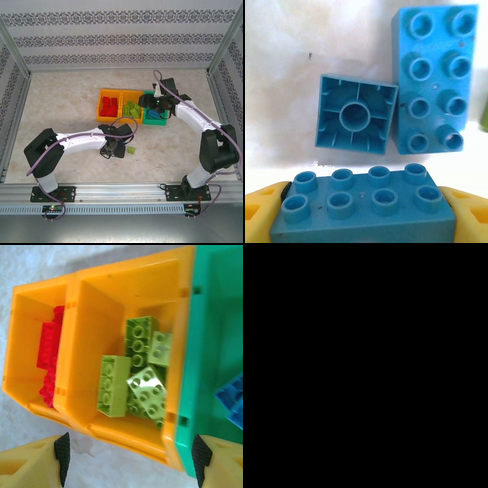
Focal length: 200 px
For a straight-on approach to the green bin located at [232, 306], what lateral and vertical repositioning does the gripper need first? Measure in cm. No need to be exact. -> Right 10cm, up 4cm
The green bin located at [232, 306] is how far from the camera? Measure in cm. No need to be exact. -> About 19cm
